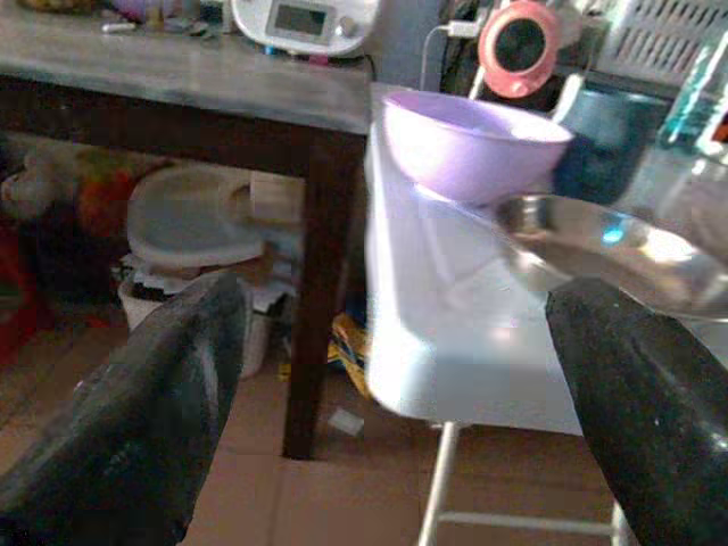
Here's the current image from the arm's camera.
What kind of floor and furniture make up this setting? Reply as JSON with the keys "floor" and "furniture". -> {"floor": "reddish-brown tiles", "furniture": ["white table with thin metal legs", "table with a dark leg"]}
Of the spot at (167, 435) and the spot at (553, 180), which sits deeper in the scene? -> The spot at (553, 180)
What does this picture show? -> It shows a cluttered room seen between two dark gripper fingers, with a bowl, a metal dish and other items on a white table beside a darker table with things stored underneath.
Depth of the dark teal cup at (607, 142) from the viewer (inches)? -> 13.0 inches
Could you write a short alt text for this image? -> A robot gripper's dark fingers frame a white table holding a lilac bowl and a shiny metal dish.
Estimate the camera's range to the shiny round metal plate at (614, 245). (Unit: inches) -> 11.2 inches
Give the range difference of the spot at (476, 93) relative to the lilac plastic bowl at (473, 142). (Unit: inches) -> 20.5 inches
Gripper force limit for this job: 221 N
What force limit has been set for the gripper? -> 221 N
